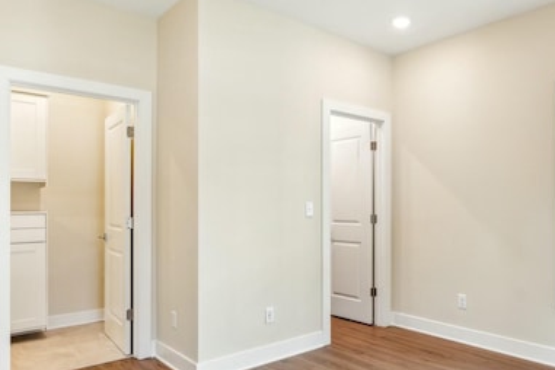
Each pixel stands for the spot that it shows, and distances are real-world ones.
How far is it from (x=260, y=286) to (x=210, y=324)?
471 mm

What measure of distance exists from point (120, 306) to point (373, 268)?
2320 millimetres

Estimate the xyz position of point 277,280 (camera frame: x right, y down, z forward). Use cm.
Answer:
(2, 77, 368)

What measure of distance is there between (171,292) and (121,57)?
1864 mm

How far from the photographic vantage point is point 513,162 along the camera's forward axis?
3452 mm

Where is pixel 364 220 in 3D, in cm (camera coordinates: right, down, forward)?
(91, 37, 457)

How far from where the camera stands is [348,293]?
477 cm

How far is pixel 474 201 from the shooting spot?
3.73 m

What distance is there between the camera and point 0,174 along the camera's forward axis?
3294 mm

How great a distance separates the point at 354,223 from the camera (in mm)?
4690

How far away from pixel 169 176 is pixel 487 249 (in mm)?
2663

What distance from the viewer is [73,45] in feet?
11.8

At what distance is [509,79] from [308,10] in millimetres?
1738

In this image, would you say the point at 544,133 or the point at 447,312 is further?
the point at 447,312

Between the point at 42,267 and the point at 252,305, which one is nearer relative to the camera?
the point at 252,305

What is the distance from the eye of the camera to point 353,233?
15.4 ft

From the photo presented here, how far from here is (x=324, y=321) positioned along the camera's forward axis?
12.9 feet

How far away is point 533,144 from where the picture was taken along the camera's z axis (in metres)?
3.32

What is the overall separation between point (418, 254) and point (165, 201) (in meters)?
2.34

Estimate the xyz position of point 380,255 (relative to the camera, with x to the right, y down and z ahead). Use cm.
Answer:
(105, 71, 444)
